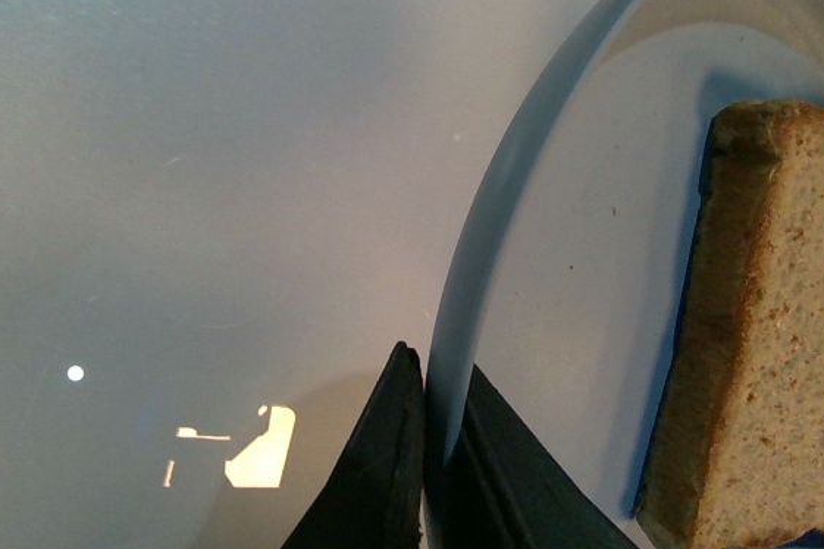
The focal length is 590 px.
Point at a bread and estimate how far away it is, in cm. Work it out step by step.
Location: (745, 466)
Endpoints: (741, 103), (741, 548)
Size in the image = 548 - 103 = 445 px
Real size ≈ 11.2 cm
Depth = focal length · real size / size in the image = 590 · 11.2 / 445 = 14.8 cm
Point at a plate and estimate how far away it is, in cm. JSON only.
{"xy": [561, 292], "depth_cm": 12.1}
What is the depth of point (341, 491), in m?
0.07
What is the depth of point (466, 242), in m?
0.08
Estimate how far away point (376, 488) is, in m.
0.07
